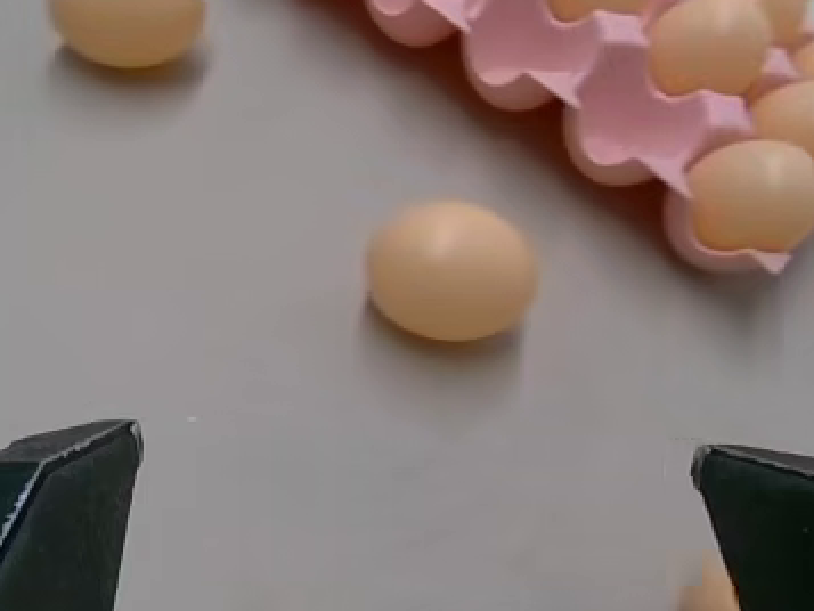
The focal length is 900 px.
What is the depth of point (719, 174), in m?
0.277
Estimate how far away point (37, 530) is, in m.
0.070
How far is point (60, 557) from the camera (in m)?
0.075
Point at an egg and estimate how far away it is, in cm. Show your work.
Location: (452, 267)
Edges: (368, 271), (536, 271)
Size in the image = 536 - 368 = 168 px
Physical size ≈ 4.6 cm
Depth = focal length × physical size / size in the image = 900 × 4.6 / 168 = 24.6 cm
